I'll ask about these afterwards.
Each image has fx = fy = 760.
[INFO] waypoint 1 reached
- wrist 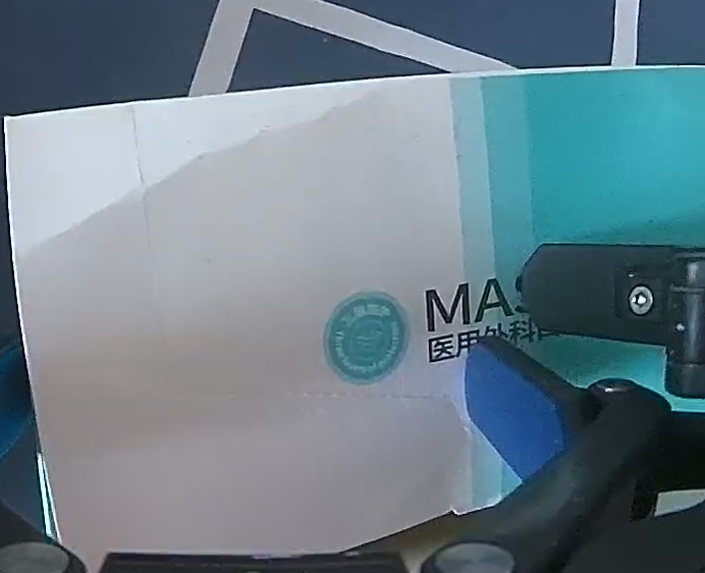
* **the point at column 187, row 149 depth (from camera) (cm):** 13.9
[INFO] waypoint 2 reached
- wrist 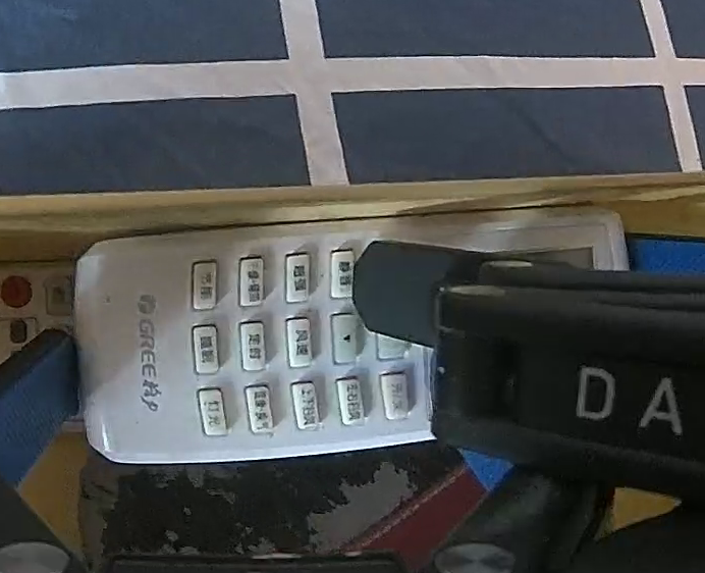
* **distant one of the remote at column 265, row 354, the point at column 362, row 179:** point at column 362, row 179
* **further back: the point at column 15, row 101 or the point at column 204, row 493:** point at column 15, row 101
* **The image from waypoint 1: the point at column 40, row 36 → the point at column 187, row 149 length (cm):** 13.2
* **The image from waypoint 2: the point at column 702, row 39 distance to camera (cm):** 30.2
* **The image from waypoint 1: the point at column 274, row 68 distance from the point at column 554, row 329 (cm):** 14.9
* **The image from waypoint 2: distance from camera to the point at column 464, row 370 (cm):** 9.7
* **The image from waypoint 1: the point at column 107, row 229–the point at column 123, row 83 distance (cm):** 12.4
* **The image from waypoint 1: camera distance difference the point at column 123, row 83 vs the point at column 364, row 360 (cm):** 9.0
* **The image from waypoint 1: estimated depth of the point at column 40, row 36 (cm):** 23.1
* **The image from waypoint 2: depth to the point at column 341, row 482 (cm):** 19.2
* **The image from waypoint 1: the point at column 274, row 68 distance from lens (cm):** 25.4
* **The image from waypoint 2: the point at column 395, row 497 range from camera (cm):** 19.6
